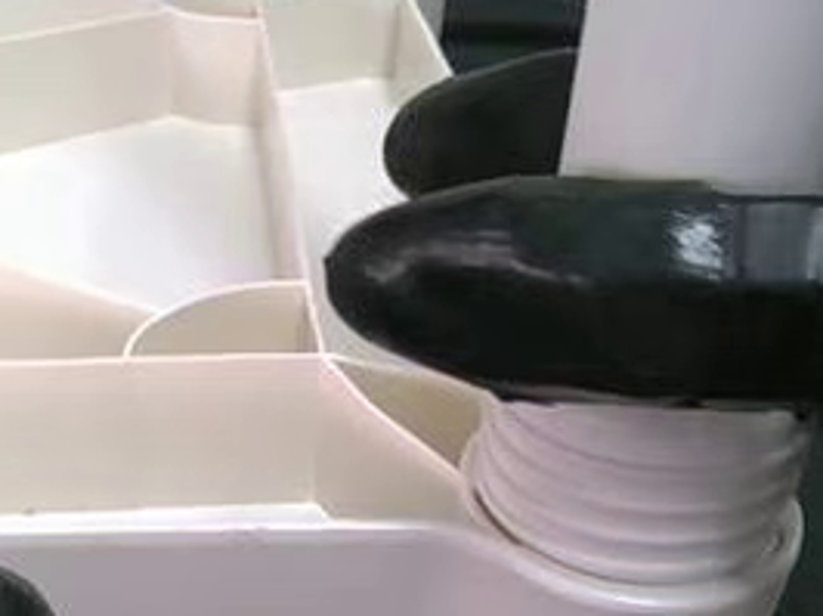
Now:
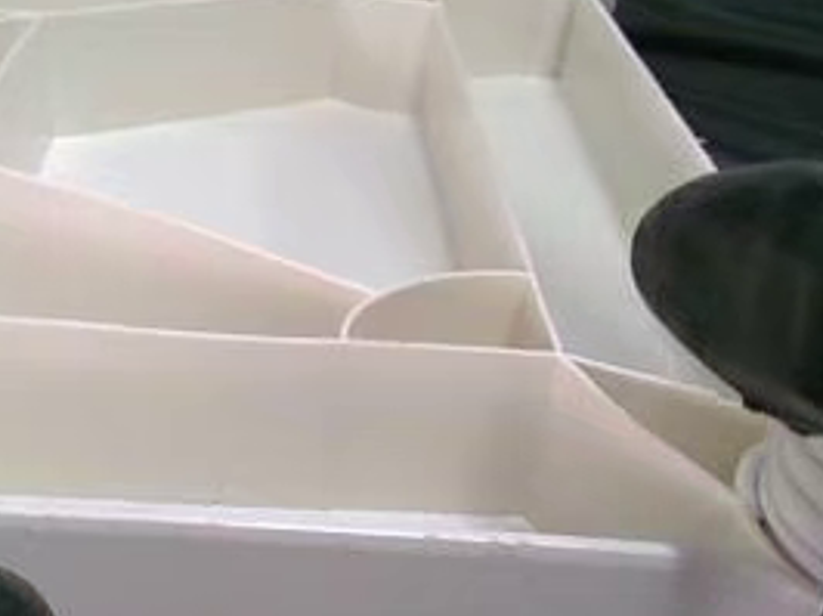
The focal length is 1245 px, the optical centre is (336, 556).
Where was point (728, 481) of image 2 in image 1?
[454, 458]
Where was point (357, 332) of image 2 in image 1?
[139, 350]
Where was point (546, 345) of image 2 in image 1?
[313, 347]
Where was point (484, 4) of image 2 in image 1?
[305, 18]
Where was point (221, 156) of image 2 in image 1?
[62, 182]
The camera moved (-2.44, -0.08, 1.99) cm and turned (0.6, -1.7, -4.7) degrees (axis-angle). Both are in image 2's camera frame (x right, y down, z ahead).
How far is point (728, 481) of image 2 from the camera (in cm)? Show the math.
In image 1: (454, 458)
Lens distortion: small
Without the rotation = (454, 458) rotated by (-0.6, 1.7, 4.7) degrees = (498, 482)
Disparity in x = 498 − 728 = -230 px
Pixels from centre = 498 − 336 = 162 px
Depth = (focal length × move right − pixels from centre × move ahead) ÷ disparity = (1245 × (-2.44) − 162 × 1.99) ÷ (-230) = (-3037.8 − 322.38) ÷ (-230) = -3360.18 ÷ (-230) = 14.6 cm
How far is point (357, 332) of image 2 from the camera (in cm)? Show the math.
In image 1: (139, 350)
Lens distortion: small
Without the rotation = (139, 350) rotated by (-0.6, 1.7, 4.7) degrees = (194, 350)
Disparity in x = 194 − 357 = -163 px
Pixels from centre = 194 − 336 = -142 px
Depth = (focal length × move right − pixels from centre × move ahead) ÷ disparity = (1245 × (-2.44) − (-142) × 1.99) ÷ (-163) = (-3037.8 − (-282.58)) ÷ (-163) = -2755.22 ÷ (-163) = 16.9 cm
